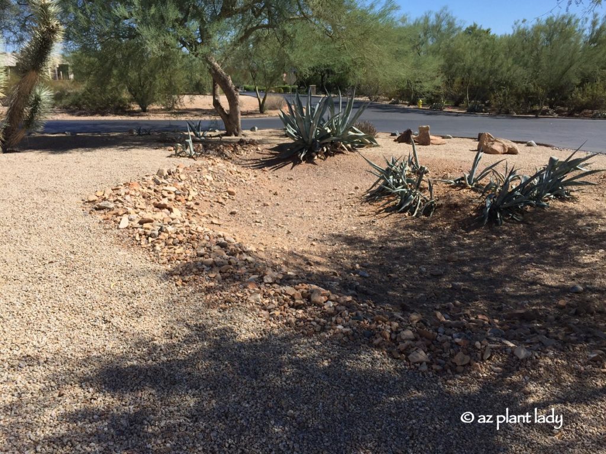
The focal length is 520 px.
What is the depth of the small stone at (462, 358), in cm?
340.2
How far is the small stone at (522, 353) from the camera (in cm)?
345.7
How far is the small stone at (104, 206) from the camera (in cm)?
657.8
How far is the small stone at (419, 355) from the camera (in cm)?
341.4
